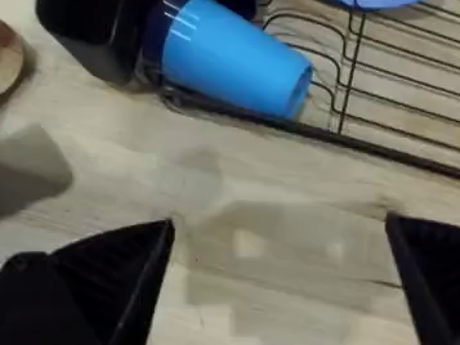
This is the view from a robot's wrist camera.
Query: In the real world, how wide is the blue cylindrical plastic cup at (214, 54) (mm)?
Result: 64 mm
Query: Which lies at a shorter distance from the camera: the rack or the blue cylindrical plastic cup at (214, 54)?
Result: the blue cylindrical plastic cup
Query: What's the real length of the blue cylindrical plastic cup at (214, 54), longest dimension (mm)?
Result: 131 mm
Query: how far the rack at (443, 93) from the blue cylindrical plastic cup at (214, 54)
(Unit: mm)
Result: 254 mm
